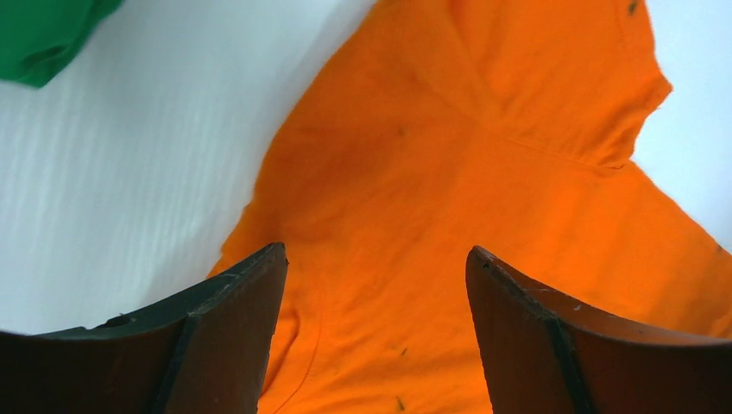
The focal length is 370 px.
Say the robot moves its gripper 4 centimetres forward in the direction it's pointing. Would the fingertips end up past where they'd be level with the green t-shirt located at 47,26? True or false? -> true
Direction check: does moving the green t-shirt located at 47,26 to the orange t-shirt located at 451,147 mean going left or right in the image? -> right
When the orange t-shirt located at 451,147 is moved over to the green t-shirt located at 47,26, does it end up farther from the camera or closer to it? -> closer
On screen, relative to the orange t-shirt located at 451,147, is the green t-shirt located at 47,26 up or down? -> up
